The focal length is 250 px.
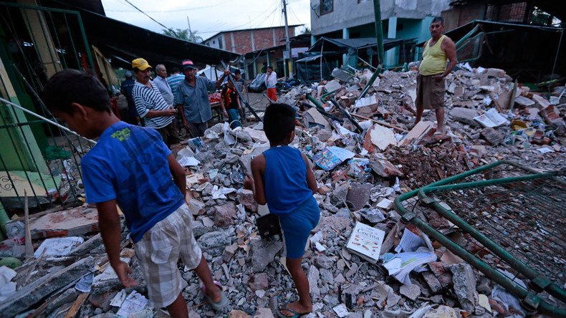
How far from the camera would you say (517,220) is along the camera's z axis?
218 centimetres

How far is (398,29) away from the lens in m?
18.8

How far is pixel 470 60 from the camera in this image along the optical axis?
26.4 ft

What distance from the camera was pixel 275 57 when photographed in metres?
27.9

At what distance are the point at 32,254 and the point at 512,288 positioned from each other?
3815 millimetres

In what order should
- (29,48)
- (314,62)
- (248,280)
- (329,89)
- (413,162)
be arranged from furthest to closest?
(314,62), (329,89), (29,48), (413,162), (248,280)

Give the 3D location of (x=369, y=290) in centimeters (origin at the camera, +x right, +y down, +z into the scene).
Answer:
(68, 103, 196)

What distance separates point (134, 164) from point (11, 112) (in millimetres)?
3006

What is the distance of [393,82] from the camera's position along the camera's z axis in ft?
25.2

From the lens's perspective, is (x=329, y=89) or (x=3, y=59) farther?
(x=329, y=89)

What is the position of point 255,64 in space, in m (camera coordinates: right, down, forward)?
(-3.18, -10.94, 28.86)

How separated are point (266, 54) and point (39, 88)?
24.3 metres

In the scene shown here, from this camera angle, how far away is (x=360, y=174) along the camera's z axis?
3.47 meters

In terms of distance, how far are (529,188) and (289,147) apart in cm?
264

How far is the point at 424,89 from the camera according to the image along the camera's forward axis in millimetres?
4512

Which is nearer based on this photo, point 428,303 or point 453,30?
point 428,303

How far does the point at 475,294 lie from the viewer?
1779mm

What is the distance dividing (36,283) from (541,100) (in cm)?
927

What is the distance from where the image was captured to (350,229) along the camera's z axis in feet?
8.22

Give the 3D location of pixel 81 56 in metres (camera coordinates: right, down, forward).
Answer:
(-6.00, -3.04, 7.45)

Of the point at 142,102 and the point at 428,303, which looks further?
the point at 142,102

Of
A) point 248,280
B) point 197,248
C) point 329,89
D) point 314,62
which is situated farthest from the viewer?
point 314,62

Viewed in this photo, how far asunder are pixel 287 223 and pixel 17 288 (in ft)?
7.42
